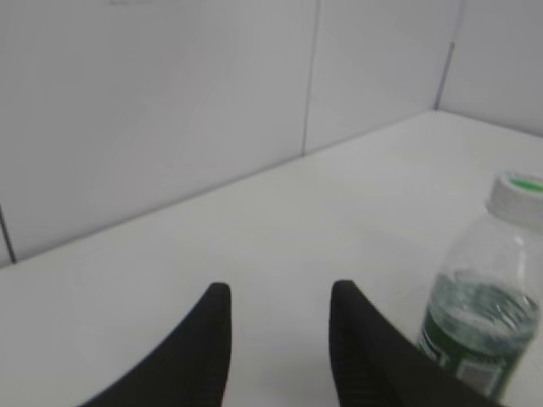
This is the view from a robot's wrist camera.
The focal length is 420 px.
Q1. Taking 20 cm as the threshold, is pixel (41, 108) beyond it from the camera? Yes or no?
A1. Yes.

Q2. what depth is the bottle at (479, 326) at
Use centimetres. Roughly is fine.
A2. Roughly 27 cm.

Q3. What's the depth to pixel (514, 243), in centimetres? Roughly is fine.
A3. Depth: 26 cm.

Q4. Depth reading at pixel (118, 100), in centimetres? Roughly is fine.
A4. That's 43 cm.

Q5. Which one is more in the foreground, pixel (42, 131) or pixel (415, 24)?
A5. It looks like pixel (42, 131) is nearer.

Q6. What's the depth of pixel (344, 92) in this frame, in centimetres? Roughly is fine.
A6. About 71 cm.

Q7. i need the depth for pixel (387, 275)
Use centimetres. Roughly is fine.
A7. About 42 cm from the camera.

